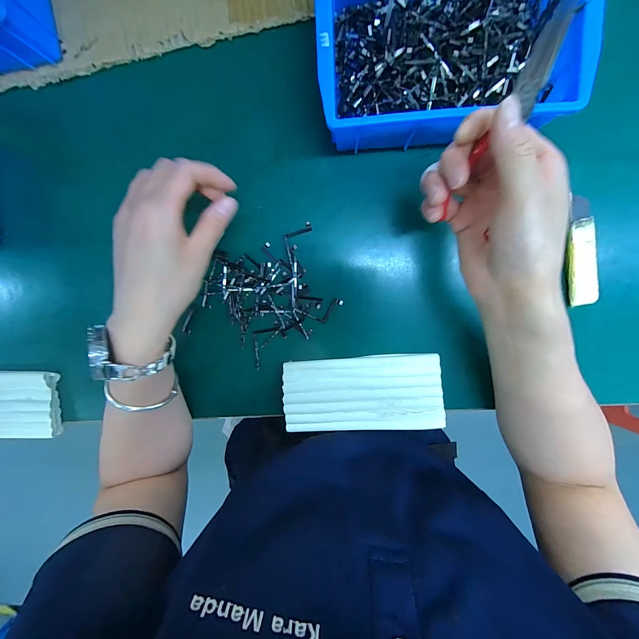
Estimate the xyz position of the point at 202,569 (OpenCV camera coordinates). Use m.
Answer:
(-0.073, 0.156, 0.182)

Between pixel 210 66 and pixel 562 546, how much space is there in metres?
0.539

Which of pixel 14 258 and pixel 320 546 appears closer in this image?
pixel 320 546

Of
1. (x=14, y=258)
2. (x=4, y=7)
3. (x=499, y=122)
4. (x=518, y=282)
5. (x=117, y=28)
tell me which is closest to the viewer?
(x=499, y=122)

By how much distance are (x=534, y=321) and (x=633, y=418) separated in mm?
1057

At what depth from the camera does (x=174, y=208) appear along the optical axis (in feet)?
0.680

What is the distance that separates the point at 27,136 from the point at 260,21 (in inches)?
11.02

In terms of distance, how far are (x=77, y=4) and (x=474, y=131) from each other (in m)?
0.389

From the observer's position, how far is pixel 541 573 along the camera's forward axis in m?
0.213

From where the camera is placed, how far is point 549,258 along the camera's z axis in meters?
0.181

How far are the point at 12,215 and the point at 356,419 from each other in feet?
1.458

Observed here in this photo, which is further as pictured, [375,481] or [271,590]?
[375,481]

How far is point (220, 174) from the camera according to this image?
23.9cm

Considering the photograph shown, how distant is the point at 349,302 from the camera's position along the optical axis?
13.75 inches

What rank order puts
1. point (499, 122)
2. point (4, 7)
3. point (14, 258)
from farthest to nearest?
point (14, 258)
point (4, 7)
point (499, 122)

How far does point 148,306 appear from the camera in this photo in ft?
0.721

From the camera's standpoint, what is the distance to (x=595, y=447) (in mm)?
260

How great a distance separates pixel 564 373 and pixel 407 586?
19.0cm

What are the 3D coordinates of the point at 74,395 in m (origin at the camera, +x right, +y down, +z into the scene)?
(-0.301, 0.093, 0.358)

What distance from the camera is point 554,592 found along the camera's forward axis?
0.660 feet

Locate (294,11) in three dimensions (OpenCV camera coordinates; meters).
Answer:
(-0.023, -0.288, 0.273)

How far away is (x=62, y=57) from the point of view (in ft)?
0.947

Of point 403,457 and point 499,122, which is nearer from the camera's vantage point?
point 499,122
